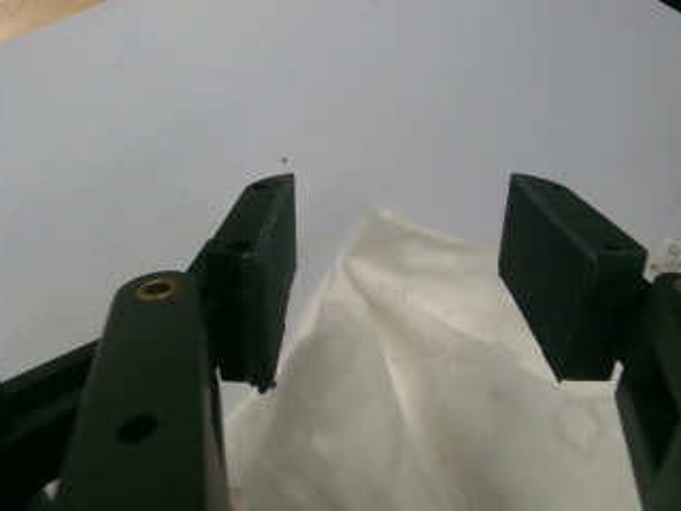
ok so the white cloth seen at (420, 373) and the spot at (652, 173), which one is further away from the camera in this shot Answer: It's the spot at (652, 173).
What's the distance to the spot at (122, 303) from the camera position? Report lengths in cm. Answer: I'd estimate 7.6cm.
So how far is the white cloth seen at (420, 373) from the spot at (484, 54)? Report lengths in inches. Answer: It comes to 8.1in.
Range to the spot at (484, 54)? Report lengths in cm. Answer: The camera is 27.8cm from the spot at (484, 54).
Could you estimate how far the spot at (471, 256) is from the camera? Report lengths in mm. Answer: The camera is 204mm from the spot at (471, 256).
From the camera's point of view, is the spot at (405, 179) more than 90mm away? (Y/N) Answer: Y.
